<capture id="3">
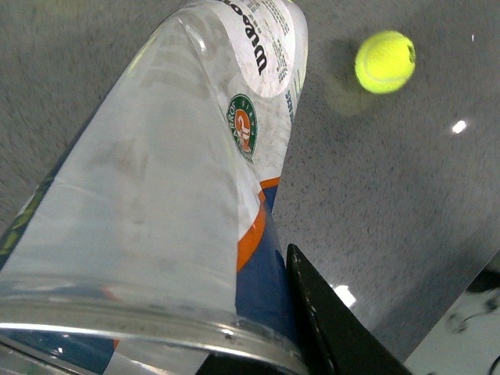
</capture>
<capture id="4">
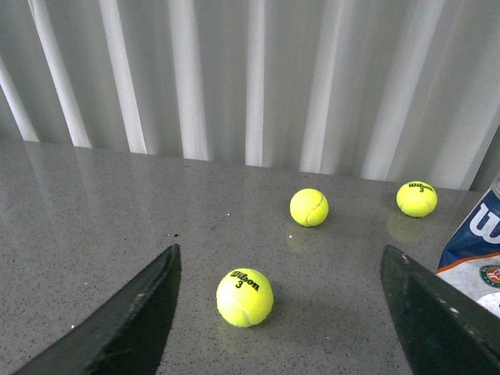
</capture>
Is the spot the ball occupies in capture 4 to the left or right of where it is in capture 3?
Left

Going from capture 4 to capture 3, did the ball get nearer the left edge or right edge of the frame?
Right edge

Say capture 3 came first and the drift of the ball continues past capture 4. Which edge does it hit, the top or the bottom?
The bottom

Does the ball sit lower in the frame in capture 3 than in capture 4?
No

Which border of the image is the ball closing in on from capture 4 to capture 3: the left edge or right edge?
Right edge

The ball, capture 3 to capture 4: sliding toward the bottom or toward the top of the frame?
Toward the bottom

